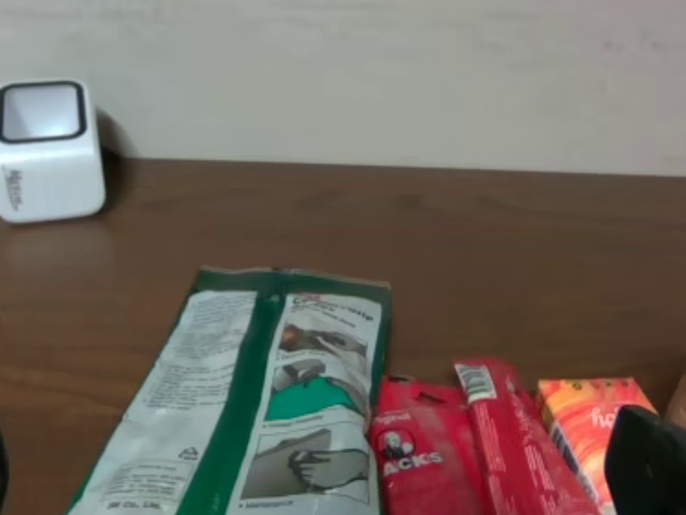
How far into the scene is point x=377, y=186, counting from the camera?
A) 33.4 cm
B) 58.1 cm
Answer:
B)
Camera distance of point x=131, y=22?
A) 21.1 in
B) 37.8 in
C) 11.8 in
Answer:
A)
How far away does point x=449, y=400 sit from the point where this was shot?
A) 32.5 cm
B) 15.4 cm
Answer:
A)
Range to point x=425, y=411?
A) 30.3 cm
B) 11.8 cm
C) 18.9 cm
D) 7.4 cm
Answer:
A)
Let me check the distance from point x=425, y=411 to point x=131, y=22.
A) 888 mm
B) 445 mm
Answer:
B)
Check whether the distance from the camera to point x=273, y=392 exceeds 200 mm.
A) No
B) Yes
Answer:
B)
